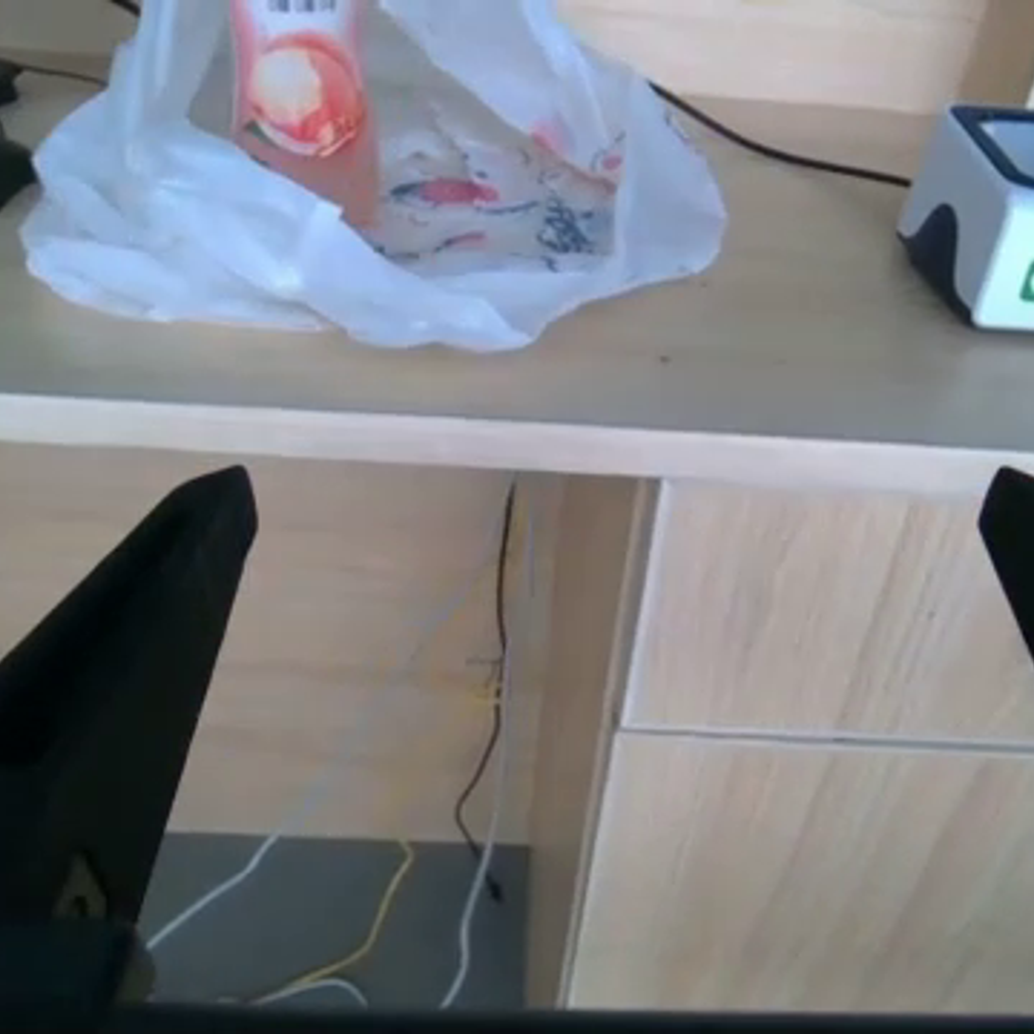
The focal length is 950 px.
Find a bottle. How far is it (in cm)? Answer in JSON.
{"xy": [300, 101], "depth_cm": 40.4}
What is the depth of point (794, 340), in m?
0.387
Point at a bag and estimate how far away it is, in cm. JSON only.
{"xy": [547, 202], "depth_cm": 47.8}
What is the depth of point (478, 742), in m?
1.134
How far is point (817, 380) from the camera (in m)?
0.360
